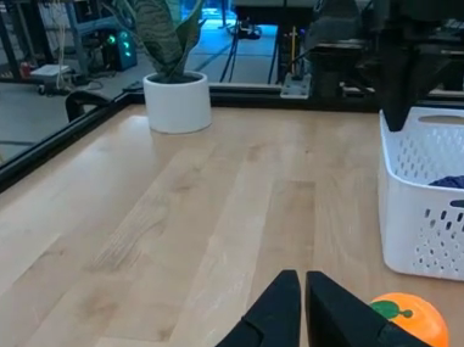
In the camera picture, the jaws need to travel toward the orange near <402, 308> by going down.
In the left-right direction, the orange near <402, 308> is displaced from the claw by 6.8 centimeters right.
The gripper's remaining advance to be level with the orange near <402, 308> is 10.4 centimeters.
